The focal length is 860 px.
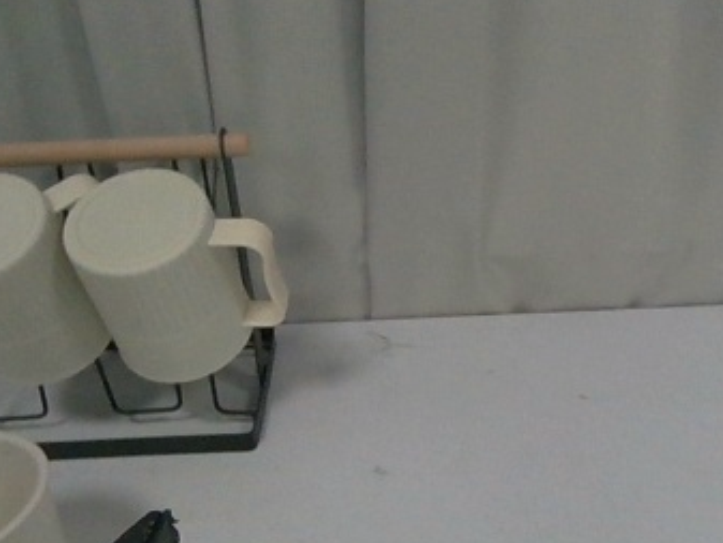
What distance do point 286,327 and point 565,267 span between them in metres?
0.213

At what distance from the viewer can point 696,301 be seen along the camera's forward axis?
0.641 metres

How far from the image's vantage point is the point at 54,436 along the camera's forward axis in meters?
0.541

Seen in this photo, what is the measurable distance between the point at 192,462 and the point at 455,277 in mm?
233

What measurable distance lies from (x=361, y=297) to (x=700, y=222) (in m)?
0.251

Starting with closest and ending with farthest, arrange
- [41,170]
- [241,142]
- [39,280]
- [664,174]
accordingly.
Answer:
[39,280], [241,142], [41,170], [664,174]

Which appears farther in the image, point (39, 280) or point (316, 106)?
point (316, 106)

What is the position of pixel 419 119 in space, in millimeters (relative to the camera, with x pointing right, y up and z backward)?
(38, 97, -552)

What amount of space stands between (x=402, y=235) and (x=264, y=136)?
11.7cm

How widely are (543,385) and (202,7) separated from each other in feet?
1.044

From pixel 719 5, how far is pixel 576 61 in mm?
91

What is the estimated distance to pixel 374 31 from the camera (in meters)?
0.521

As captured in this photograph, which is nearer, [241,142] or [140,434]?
[241,142]

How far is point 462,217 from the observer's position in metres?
0.597

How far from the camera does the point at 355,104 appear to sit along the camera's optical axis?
21.82 inches

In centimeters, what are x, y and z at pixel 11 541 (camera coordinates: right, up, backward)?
(-14.0, -10.9, -34.6)

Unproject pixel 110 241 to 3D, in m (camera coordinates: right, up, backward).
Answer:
(-0.125, 0.015, -0.438)

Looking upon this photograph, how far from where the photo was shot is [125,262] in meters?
0.429

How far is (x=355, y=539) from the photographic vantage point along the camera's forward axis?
450mm

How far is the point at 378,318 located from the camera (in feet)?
2.132

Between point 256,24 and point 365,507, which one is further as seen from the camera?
point 256,24

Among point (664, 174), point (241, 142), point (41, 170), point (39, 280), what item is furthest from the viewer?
point (664, 174)

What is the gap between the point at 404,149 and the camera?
56.4 centimetres
